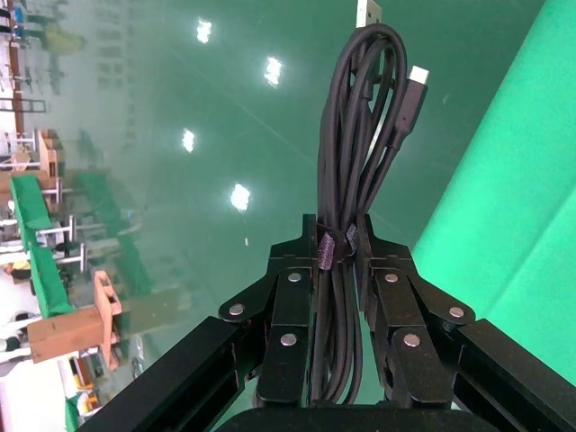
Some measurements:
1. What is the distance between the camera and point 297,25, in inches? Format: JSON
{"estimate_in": 24.5}
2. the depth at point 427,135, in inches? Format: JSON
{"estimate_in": 18.8}
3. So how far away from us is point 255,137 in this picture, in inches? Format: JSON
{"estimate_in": 30.4}
